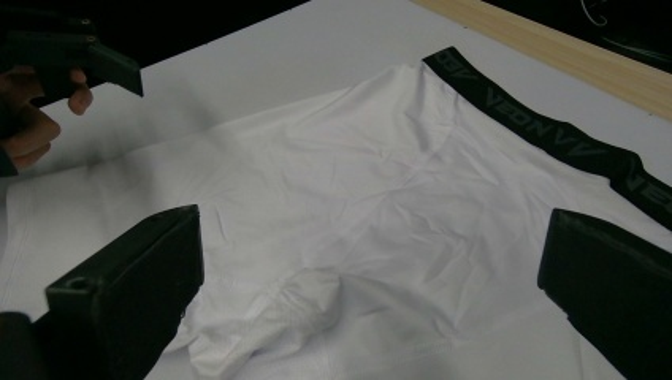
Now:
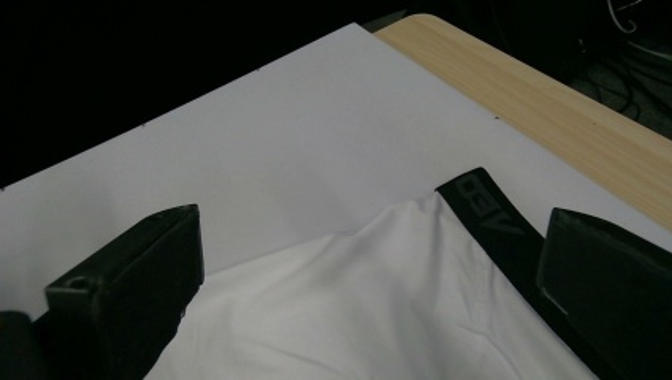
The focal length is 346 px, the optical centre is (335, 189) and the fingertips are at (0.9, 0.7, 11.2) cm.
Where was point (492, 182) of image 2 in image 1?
[459, 55]
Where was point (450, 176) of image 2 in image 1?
[432, 51]
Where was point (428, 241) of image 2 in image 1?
[415, 85]
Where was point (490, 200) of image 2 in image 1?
[457, 63]
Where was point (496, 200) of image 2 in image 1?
[462, 63]
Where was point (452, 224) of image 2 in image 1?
[431, 76]
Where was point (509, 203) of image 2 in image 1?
[470, 64]
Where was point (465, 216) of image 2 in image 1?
[440, 72]
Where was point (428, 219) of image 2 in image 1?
[415, 74]
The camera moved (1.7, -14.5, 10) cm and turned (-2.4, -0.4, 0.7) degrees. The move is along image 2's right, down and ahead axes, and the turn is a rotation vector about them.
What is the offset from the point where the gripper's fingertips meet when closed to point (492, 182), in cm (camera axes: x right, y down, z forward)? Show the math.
Same point in image 1: (459, 55)
Lens distortion: small
Without the rotation = (459, 55) rotated by (2.4, 0.4, -0.7) degrees = (462, 36)
Shift in y = 36 - 182 = -146 px
Pixels from centre = 36 - 189 = -153 px
Depth = (focal length · move down - pixels from centre · move ahead) / shift = (346 · (-14.5) - (-153) · 10) / (-146) = (-5017 - (-1530)) / (-146) = -3487 / (-146) = 23.9 cm
Right of the camera = (x - centre x) · depth / focal length = (492 - 335) · 23.9 / 346 = 10.8 cm
Down from the camera = (y - centre y) · depth / focal length = (182 - 189) · 23.9 / 346 = -0.5 cm
Offset = (right, down, depth) - fingertips = (10.8, -0.5, 23.9) - (0.9, 0.7, 11.2) = (9.9, -1.2, 12.7) cm
If I closed now, would that point be between the fingertips? no
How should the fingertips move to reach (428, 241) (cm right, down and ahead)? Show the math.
Same point in image 1: (415, 85)
Lens distortion: small
Without the rotation = (415, 85) rotated by (2.4, 0.4, -0.7) degrees = (417, 68)
Shift in y = 68 - 241 = -173 px
Pixels from centre = 68 - 189 = -121 px
Depth = (focal length · move down - pixels from centre · move ahead) / shift = (346 · (-14.5) - (-121) · 10) / (-173) = (-5017 - (-1210)) / (-173) = -3807 / (-173) = 22.0 cm
Right of the camera = (x - centre x) · depth / focal length = (428 - 335) · 22.0 / 346 = 5.9 cm
Down from the camera = (y - centre y) · depth / focal length = (241 - 189) · 22.0 / 346 = 3.3 cm
Offset = (right, down, depth) - fingertips = (5.9, 3.3, 22.0) - (0.9, 0.7, 11.2) = (5.0, 2.6, 10.8) cm
If I closed now, would that point be between the fingertips? no
